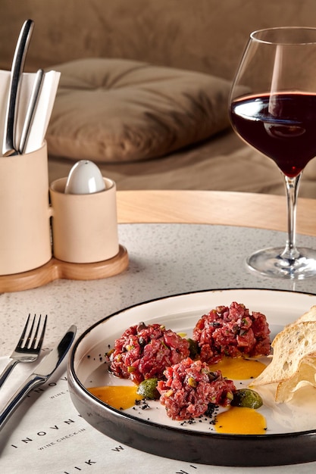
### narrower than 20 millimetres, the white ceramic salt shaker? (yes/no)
no

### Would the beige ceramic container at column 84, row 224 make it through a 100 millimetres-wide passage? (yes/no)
yes

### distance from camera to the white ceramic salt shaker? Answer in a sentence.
From the lens, the white ceramic salt shaker is about 1131 millimetres away.

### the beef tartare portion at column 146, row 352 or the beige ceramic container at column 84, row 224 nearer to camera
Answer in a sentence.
Out of the beef tartare portion at column 146, row 352 and the beige ceramic container at column 84, row 224, closest to the camera is the beef tartare portion.

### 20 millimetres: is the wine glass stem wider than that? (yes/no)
no

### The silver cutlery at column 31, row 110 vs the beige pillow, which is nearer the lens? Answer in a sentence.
Between the silver cutlery at column 31, row 110 and the beige pillow, the one closer to the camera is the silver cutlery.

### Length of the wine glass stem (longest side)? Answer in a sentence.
Tip to tip, the wine glass stem measures about 84 millimetres.

